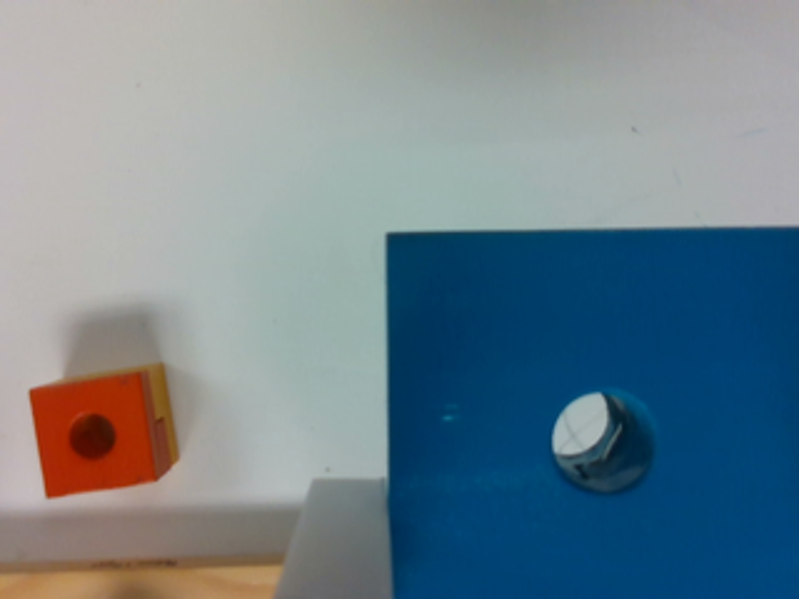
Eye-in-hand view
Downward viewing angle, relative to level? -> 88 deg
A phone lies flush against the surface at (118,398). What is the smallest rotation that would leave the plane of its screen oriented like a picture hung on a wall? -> 88 deg
